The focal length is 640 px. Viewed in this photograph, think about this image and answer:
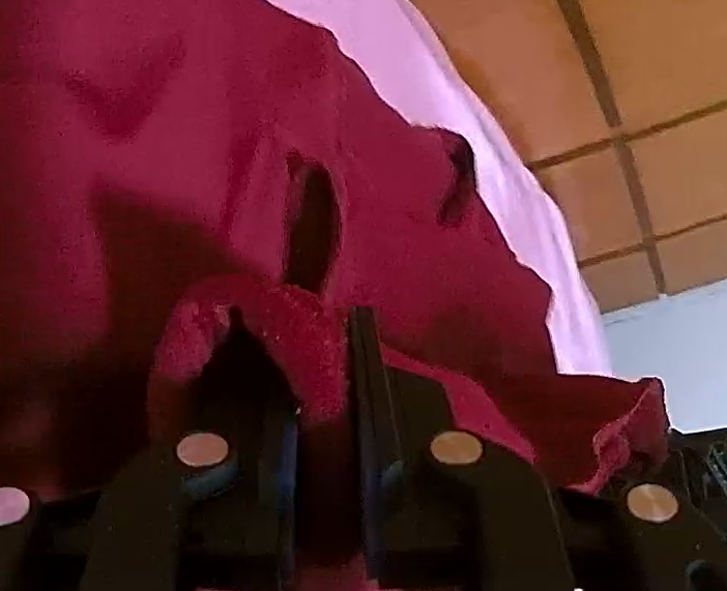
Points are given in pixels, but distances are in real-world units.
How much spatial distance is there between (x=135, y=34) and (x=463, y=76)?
1.855 feet

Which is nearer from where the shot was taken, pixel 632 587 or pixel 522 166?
pixel 632 587

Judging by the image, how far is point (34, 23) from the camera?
0.111 m

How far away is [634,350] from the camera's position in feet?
4.669

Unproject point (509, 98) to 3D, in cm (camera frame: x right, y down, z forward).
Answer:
(16.9, -21.9, 69.3)

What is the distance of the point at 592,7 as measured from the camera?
1.836 ft

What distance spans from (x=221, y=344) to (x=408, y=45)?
0.400m

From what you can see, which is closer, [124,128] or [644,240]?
[124,128]

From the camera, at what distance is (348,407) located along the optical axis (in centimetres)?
9.6

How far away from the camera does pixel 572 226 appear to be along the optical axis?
1.017 m

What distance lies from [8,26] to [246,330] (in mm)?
81

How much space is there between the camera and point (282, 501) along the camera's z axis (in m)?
0.077

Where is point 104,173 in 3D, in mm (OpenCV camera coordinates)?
(-56, -25, 127)

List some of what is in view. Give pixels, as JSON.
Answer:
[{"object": "dark red garment", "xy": [112, 149]}]

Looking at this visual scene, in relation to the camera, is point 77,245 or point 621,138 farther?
point 621,138

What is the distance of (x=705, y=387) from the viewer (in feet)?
4.260

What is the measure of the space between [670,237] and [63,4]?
45.15 inches

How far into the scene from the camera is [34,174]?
0.355ft
